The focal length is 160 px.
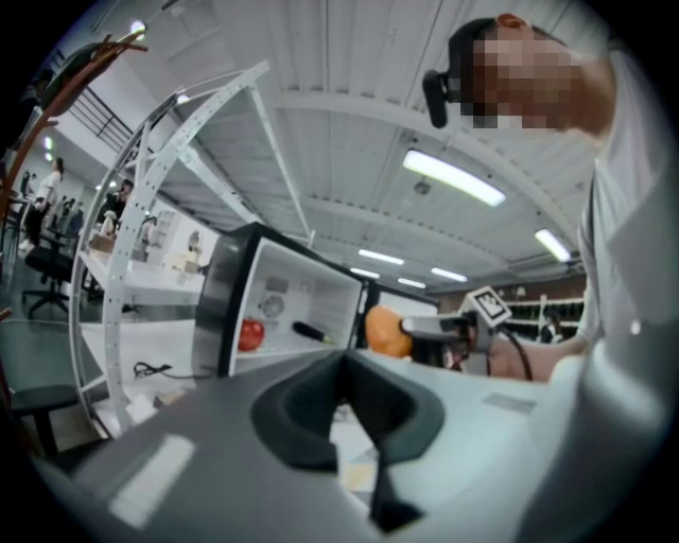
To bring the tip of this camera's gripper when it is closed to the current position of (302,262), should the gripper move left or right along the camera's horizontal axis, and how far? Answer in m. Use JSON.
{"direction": "left", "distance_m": 0.098}

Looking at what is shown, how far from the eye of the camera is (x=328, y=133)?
148.4 cm

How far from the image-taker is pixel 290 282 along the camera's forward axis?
1.829 feet

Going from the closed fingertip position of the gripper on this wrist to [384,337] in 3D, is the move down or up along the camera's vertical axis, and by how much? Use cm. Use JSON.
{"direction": "down", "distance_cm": 3.9}

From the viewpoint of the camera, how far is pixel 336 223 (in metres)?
3.693

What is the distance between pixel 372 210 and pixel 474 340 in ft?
9.846

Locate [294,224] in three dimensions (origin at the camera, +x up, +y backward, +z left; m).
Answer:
(0.530, -1.723, 0.531)

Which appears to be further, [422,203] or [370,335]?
[422,203]

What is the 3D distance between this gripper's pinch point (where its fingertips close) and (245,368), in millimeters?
355

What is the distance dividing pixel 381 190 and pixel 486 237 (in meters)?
2.313

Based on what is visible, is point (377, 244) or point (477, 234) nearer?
point (477, 234)

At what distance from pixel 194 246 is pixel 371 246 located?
450.0 cm

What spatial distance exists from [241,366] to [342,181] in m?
2.581

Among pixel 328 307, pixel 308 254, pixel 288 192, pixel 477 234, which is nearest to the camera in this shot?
pixel 308 254

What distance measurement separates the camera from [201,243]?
9.872 ft

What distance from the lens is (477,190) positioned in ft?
4.086

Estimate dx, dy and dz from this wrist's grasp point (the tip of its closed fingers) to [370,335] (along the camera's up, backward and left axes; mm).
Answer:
(-43, -116, -35)

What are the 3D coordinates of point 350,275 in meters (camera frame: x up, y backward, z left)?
(-0.013, -0.495, -0.028)

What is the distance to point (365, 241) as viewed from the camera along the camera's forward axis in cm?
435.1

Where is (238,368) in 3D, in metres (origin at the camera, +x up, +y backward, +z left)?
(-0.219, -0.289, 0.232)

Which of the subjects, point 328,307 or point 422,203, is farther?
point 422,203

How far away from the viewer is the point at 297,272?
57.4 cm

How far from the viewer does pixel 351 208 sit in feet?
9.461

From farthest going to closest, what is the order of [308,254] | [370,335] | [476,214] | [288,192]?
[476,214] > [288,192] > [308,254] > [370,335]

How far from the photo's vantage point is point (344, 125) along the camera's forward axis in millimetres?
1355

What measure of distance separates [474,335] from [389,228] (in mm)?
3153

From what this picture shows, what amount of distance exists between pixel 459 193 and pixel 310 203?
2.489 m
